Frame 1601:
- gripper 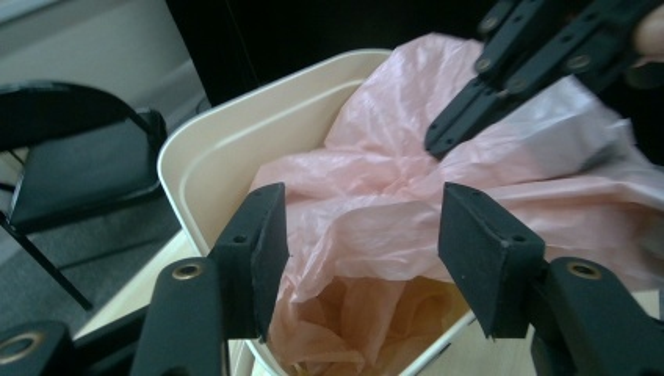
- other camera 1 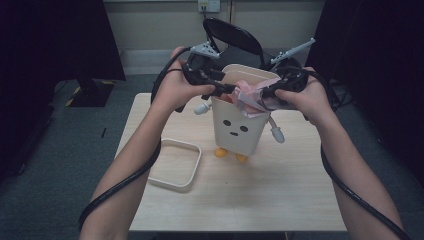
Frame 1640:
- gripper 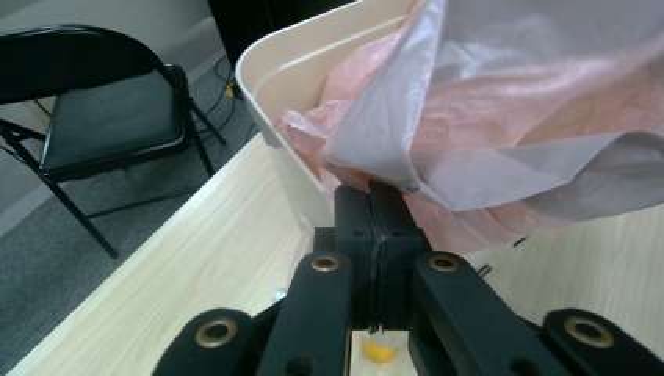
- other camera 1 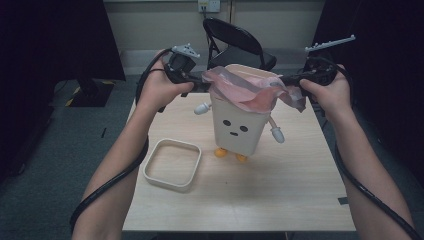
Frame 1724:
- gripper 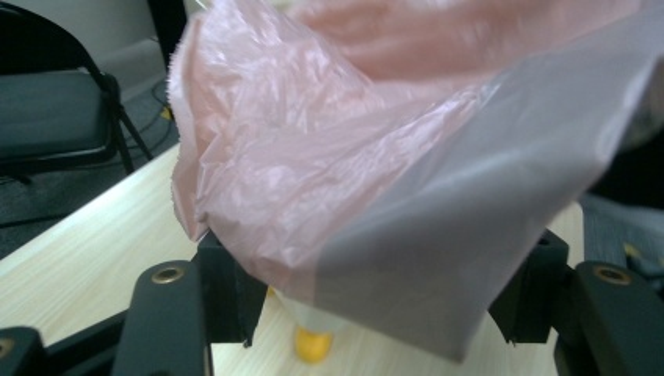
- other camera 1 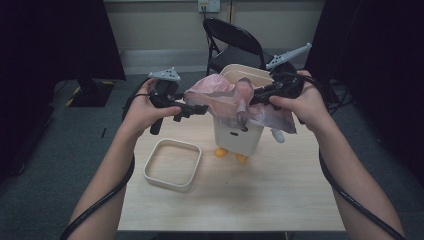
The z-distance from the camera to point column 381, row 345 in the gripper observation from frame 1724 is fourteen inches.
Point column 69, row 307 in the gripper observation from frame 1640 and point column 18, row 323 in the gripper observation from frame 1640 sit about six inches from each other.
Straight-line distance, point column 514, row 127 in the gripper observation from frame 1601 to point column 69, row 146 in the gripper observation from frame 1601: forty-nine inches.
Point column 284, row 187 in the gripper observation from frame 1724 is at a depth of three inches.
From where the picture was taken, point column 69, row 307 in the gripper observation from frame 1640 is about forty-three inches away.
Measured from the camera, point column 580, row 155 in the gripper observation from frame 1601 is four inches away.
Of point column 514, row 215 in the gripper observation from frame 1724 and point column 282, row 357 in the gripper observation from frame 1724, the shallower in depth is point column 514, row 215 in the gripper observation from frame 1724.
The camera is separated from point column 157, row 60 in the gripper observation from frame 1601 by sixty-three inches.
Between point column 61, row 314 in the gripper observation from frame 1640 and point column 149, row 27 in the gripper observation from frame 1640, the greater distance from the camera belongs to point column 149, row 27 in the gripper observation from frame 1640.
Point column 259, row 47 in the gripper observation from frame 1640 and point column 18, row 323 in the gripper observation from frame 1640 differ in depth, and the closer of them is point column 259, row 47 in the gripper observation from frame 1640.
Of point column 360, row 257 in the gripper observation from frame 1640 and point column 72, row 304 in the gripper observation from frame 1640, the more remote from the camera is point column 72, row 304 in the gripper observation from frame 1640.
